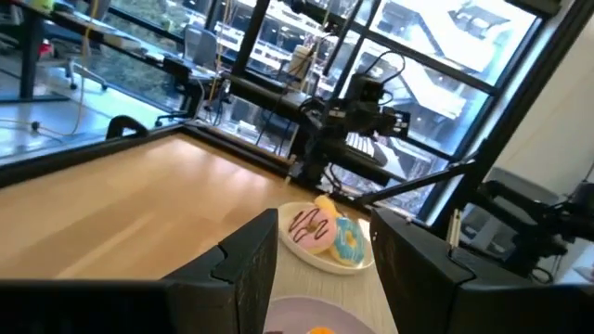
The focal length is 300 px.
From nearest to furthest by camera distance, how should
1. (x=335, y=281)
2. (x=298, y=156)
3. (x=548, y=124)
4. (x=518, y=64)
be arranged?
(x=335, y=281)
(x=298, y=156)
(x=548, y=124)
(x=518, y=64)

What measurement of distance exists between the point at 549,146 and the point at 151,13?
4010mm

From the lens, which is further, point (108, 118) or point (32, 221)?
point (108, 118)

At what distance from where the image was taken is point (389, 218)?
102 millimetres

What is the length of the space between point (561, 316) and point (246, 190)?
60.3cm

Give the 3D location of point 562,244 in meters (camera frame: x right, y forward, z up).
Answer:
(0.675, 0.763, -0.191)

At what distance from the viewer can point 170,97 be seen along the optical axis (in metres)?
3.52

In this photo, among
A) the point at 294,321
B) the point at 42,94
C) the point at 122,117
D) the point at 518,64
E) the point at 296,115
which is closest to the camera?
the point at 294,321

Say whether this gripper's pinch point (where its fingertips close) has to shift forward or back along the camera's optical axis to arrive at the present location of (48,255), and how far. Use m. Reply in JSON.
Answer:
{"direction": "forward", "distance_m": 0.198}

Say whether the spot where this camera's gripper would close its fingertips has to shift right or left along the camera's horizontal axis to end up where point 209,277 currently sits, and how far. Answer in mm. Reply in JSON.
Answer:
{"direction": "left", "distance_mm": 28}

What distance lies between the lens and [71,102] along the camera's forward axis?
284.3 cm

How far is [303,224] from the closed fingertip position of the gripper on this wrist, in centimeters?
41.5

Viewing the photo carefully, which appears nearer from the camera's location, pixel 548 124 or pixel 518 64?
pixel 548 124

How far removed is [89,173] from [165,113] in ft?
10.88

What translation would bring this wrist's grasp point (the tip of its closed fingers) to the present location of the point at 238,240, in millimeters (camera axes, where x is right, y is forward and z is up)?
(-26, -33, 1)

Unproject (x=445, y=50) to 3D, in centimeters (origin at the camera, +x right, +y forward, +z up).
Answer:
(160.7, 330.1, 132.4)

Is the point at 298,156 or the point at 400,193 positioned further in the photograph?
the point at 298,156

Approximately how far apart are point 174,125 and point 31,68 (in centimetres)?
274.1

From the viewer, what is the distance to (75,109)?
108.50 inches

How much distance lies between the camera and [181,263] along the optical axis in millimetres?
368

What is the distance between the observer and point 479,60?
3286 mm

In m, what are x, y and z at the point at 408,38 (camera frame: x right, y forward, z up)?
(1.213, 3.325, 1.466)

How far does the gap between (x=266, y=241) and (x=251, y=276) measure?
1.4 centimetres

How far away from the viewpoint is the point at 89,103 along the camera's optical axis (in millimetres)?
2984

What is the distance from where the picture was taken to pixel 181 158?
0.65 metres

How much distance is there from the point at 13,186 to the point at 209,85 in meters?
1.82

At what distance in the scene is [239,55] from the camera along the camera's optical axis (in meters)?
1.13
